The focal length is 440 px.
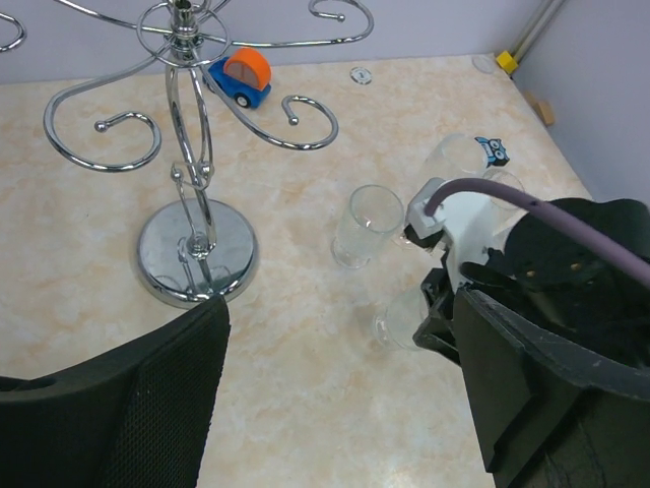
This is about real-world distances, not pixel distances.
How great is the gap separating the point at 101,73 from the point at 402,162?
1.547 ft

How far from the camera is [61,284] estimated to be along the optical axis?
509mm

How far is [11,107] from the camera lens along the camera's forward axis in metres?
0.601

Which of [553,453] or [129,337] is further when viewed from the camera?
[129,337]

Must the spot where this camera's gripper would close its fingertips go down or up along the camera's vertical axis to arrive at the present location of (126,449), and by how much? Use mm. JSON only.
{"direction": "down", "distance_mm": 17}

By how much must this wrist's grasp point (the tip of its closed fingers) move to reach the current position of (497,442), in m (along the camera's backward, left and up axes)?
(0.043, -0.035, -0.030)

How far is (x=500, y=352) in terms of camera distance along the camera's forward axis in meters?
0.104

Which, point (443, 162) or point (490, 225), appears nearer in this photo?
point (490, 225)

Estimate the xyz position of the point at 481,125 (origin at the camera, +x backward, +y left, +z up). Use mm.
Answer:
(-801, -293, 220)

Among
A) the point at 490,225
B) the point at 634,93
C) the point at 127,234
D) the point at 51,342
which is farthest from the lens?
the point at 634,93

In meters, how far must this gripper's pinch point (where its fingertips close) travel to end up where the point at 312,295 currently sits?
0.423

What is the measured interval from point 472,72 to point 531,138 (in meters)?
0.182

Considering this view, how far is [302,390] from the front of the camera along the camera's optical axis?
1.676ft

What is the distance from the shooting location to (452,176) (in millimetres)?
498

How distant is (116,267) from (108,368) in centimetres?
49.0

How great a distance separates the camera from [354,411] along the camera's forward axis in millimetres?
512

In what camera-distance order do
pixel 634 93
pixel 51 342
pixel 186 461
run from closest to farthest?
pixel 186 461 → pixel 51 342 → pixel 634 93

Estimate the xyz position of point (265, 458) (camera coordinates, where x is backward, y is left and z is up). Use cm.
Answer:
(-46.9, 6.3, -22.8)

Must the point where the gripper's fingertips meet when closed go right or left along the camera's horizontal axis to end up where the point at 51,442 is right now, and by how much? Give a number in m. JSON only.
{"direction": "left", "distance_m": 0.044}

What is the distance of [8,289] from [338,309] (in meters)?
0.373

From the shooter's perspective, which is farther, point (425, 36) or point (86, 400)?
point (425, 36)

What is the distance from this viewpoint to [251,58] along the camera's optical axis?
0.639 meters

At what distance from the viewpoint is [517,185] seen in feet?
2.435

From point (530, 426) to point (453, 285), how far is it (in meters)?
0.224

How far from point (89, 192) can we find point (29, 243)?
3.57 inches

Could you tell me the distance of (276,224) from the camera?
60.7 centimetres

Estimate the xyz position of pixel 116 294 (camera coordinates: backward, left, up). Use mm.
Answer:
(-516, 239, -58)
